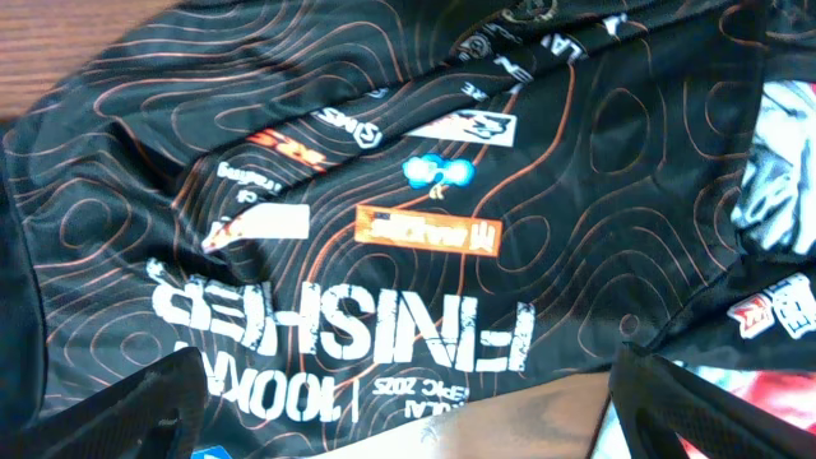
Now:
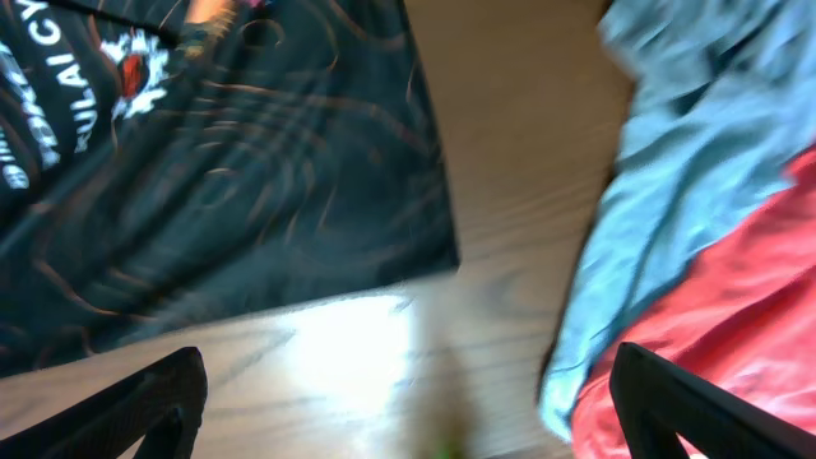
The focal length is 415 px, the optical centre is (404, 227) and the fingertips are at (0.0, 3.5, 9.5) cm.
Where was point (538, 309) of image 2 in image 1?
[574, 432]
